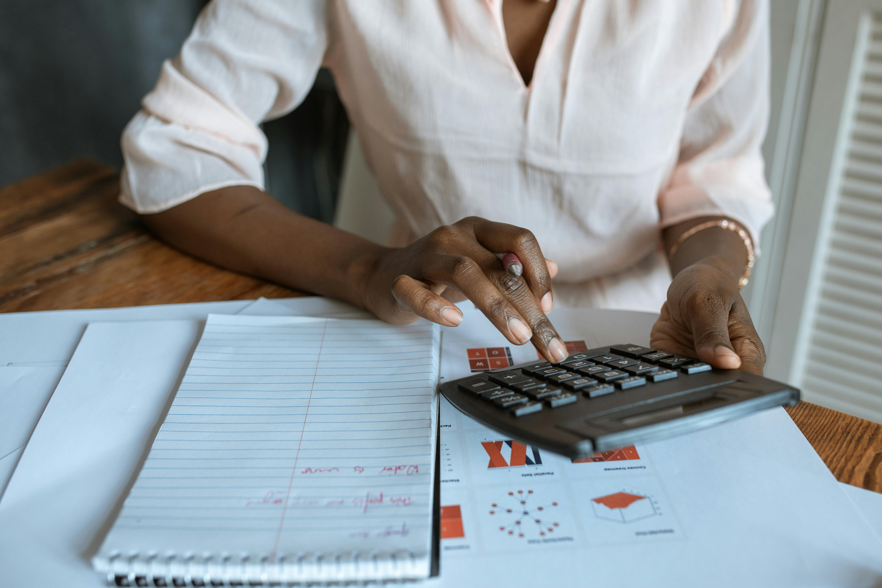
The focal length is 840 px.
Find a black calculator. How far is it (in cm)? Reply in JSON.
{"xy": [610, 399], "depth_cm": 37.0}
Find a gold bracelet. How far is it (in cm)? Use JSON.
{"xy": [729, 227], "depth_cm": 62.8}
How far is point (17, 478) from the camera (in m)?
0.371
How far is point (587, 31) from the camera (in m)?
0.589
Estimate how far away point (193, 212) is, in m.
0.582
